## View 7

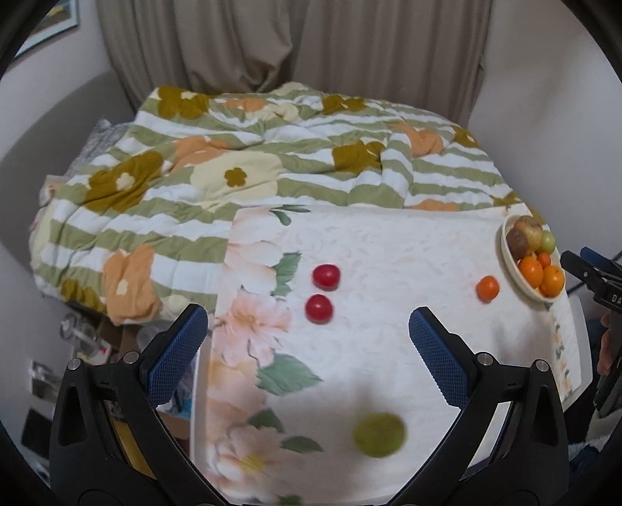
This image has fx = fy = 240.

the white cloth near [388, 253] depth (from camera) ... 0.333m.
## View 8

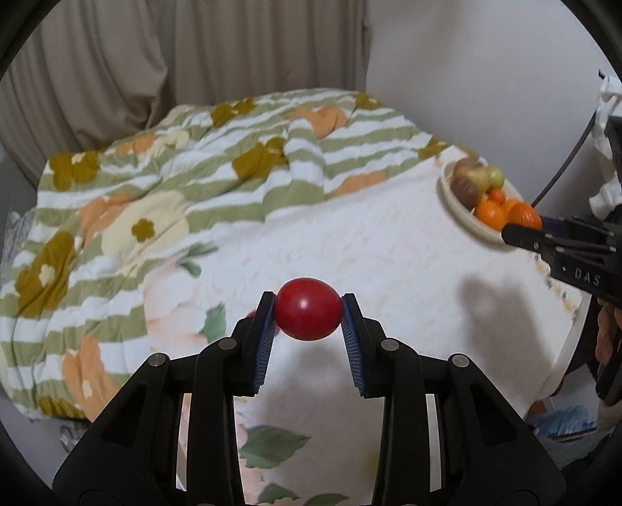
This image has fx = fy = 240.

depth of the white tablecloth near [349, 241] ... 0.304m.
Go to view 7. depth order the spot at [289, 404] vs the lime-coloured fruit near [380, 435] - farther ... The spot at [289, 404].
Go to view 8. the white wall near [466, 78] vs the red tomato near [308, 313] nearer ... The red tomato.
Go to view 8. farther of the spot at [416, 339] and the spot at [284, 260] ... The spot at [284, 260].
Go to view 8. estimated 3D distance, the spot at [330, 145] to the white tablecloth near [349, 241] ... 0.583m.
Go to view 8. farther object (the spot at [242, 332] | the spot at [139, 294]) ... The spot at [139, 294].
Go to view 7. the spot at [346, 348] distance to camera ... 0.253m.
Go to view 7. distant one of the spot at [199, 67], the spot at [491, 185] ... The spot at [199, 67].
